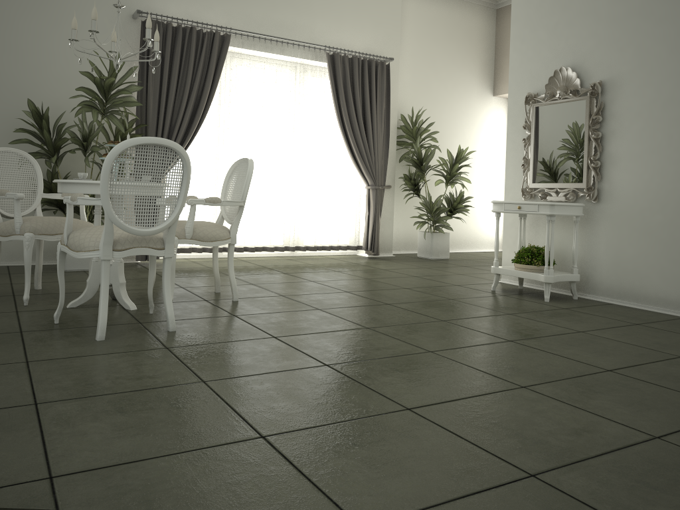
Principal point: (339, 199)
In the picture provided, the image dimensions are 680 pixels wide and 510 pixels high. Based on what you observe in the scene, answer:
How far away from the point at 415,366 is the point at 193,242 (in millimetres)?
1940

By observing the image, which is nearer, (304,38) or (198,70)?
(198,70)

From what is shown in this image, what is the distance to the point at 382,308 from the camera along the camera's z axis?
165 inches

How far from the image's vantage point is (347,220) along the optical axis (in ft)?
24.9

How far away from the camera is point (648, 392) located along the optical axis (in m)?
2.49

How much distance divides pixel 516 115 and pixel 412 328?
2982 mm

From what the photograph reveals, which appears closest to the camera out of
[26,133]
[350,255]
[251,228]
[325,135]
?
[26,133]

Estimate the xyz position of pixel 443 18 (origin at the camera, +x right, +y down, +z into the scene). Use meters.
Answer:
(1.57, -2.74, 8.88)

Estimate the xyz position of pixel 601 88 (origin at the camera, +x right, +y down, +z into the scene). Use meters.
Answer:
(2.21, -0.93, 4.94)

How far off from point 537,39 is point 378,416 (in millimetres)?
4481

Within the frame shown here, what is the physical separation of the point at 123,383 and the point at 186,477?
89cm

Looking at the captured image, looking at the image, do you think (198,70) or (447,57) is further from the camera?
(447,57)

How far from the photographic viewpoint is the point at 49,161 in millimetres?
5576

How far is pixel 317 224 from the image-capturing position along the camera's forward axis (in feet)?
24.2

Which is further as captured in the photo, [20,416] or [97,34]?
[97,34]

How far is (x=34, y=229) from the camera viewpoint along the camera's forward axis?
386 centimetres

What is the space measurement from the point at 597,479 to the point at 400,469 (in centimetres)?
56

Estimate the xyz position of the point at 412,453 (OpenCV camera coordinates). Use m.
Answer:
(0.22, 0.78, 1.81)

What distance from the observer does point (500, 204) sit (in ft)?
17.0

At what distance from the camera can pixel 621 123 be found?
15.6 ft

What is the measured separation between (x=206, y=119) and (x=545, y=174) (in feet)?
12.1

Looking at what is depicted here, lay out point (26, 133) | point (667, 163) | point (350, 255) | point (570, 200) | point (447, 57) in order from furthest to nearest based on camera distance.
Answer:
point (447, 57) → point (350, 255) → point (26, 133) → point (570, 200) → point (667, 163)

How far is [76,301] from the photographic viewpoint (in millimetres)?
3831
